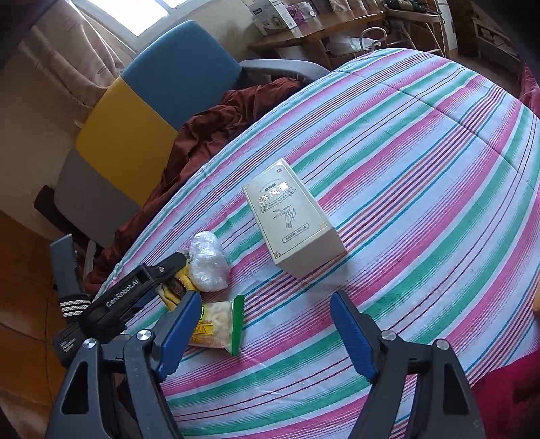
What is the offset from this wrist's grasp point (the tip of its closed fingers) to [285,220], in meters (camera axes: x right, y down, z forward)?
(0.015, -0.049, 0.038)

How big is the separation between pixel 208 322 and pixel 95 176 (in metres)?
0.945

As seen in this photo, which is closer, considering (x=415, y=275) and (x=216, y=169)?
(x=415, y=275)

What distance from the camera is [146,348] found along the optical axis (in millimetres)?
63

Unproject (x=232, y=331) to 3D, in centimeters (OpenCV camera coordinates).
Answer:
(-3.3, 9.4, 18.9)

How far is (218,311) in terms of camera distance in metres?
0.201

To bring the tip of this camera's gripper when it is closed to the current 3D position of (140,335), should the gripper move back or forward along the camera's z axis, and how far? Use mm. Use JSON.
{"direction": "back", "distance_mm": 62}

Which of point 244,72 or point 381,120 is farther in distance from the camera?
point 244,72

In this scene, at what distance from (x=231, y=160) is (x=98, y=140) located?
77.6 cm

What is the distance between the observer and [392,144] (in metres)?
0.193

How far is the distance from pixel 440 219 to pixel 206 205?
0.309m

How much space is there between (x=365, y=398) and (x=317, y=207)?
6.42 inches

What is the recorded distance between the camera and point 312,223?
15.4 cm

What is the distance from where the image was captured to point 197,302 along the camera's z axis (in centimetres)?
10.8

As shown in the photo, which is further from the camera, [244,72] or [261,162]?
[244,72]

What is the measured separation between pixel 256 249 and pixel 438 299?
0.628 feet

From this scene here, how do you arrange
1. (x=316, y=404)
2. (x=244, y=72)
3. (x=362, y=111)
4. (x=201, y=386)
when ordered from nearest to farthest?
1. (x=316, y=404)
2. (x=201, y=386)
3. (x=362, y=111)
4. (x=244, y=72)

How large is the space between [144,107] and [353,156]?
2.699 ft

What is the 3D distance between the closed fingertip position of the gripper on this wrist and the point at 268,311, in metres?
0.074

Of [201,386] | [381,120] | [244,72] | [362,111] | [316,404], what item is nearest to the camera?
[316,404]

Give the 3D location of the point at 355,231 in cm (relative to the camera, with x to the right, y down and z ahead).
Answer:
(8.4, -0.4, 18.2)

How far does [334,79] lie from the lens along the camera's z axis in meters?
0.295

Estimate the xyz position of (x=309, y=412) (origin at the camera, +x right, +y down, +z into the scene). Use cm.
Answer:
(3.8, 15.3, 12.9)

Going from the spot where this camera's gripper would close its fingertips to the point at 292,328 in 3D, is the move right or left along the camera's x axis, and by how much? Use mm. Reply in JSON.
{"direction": "right", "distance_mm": 23}

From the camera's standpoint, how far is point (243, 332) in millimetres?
197

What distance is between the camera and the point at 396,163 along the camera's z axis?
0.183 m

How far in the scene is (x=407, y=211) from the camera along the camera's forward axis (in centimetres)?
16.1
